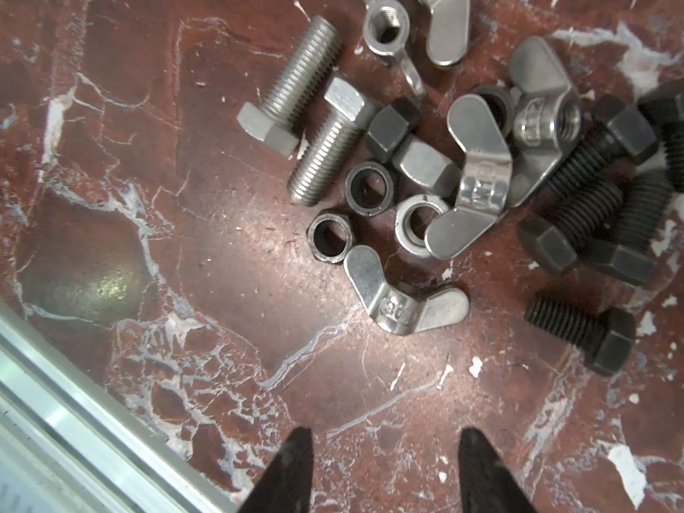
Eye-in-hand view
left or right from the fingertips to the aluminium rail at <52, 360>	left
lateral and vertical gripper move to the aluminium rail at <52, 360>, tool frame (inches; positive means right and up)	-8.0, -2.8
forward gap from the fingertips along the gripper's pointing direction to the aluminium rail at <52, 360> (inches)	3.9
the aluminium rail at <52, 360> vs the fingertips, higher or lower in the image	higher
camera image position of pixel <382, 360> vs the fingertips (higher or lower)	higher
